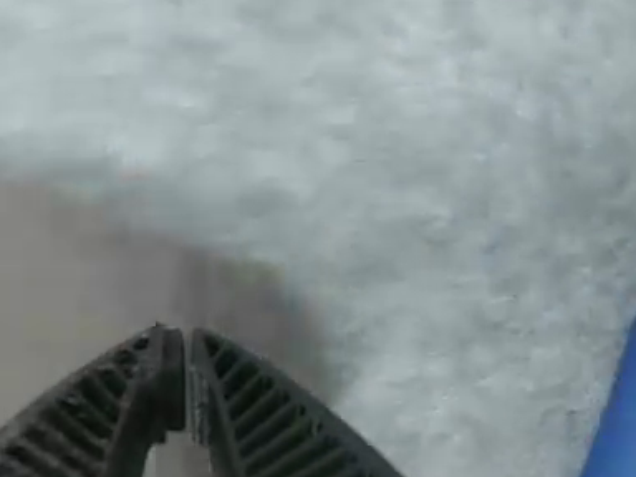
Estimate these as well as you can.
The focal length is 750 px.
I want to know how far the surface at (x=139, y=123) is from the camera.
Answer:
About 16.4 centimeters.
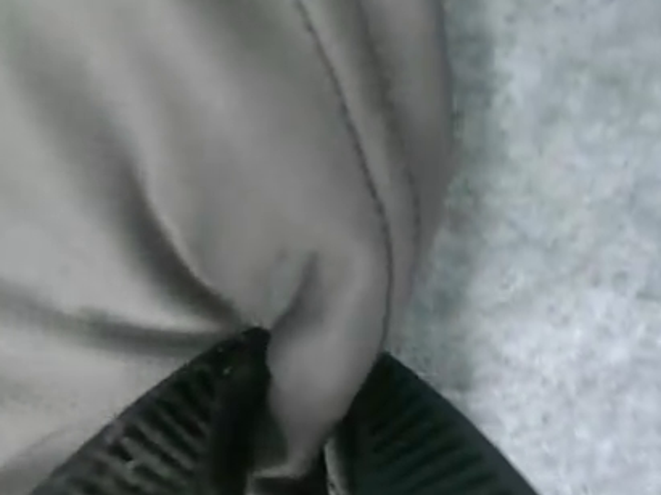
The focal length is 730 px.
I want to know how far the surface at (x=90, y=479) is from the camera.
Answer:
About 9.2 centimeters.
